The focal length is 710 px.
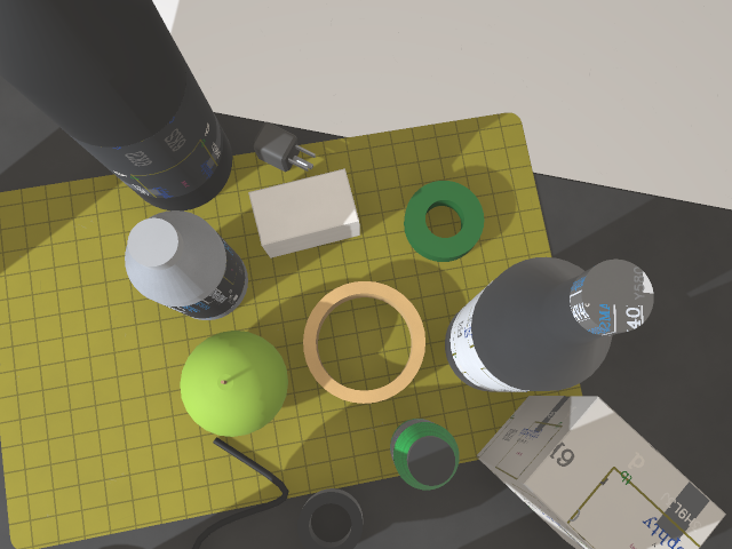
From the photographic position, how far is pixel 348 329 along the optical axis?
582mm

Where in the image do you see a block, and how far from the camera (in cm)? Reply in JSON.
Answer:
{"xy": [304, 213], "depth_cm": 54.4}

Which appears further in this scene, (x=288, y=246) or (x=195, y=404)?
(x=288, y=246)

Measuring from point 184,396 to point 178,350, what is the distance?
0.071 metres

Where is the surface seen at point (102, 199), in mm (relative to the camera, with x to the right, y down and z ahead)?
(-217, -62, 600)

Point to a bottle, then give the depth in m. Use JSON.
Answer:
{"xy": [185, 265], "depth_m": 0.459}

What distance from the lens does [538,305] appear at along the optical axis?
1.144 feet

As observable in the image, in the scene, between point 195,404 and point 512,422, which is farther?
point 512,422

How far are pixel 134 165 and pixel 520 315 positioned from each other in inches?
10.90

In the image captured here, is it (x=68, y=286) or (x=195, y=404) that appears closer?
(x=195, y=404)

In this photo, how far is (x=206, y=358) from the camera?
1.679 feet

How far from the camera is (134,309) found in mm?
585

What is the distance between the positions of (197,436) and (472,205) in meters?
0.287

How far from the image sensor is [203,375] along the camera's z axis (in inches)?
19.95

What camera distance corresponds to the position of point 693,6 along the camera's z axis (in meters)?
1.366

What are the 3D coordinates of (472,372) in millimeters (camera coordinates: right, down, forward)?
(74, 67, 485)

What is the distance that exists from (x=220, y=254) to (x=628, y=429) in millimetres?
280

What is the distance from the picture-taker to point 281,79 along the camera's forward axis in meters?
1.340

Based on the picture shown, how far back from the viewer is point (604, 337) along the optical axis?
364 millimetres
